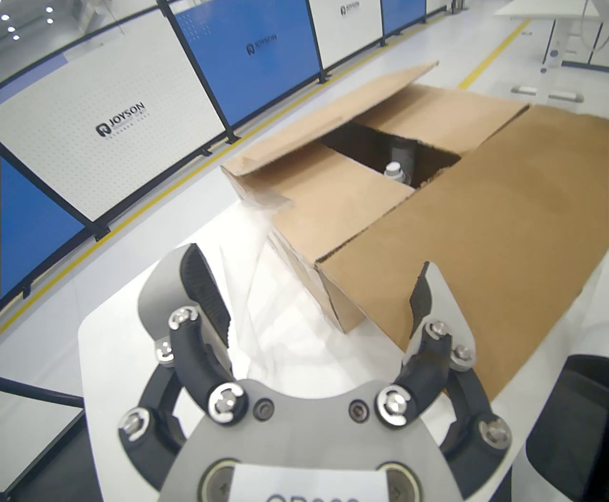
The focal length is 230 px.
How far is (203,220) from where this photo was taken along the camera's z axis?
1613 mm

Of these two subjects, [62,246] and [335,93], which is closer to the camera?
[62,246]

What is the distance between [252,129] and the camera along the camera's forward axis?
234.2 centimetres

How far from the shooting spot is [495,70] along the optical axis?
1.896m

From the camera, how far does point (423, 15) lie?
3.316m

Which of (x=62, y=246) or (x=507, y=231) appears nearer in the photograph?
(x=507, y=231)

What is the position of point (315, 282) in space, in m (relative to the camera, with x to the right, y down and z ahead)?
(0.006, 0.030, 0.216)

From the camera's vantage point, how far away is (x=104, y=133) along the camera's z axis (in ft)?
5.289

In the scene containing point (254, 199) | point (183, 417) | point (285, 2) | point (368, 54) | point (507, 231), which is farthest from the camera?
point (368, 54)

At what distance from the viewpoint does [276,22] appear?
2.070 metres

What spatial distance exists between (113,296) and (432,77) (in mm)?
2880

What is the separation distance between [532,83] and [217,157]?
2.797 metres

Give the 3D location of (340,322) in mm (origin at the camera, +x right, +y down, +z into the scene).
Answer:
(36, 81, 259)

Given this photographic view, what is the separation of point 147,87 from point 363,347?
2.400 metres

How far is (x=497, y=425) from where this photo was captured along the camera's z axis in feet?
0.195

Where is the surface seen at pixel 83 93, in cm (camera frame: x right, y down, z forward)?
(-158.0, -109.5, 143.3)

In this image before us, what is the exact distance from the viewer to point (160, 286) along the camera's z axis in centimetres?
8.0

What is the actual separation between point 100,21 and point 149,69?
389 mm

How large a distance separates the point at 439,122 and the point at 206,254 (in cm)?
43.7

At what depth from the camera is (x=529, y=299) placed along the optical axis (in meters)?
0.124

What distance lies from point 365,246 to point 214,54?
2579 millimetres

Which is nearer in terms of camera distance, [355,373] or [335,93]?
[355,373]

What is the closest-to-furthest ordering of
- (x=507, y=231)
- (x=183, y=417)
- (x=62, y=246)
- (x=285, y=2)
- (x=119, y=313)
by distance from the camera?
(x=507, y=231) < (x=183, y=417) < (x=119, y=313) < (x=62, y=246) < (x=285, y=2)
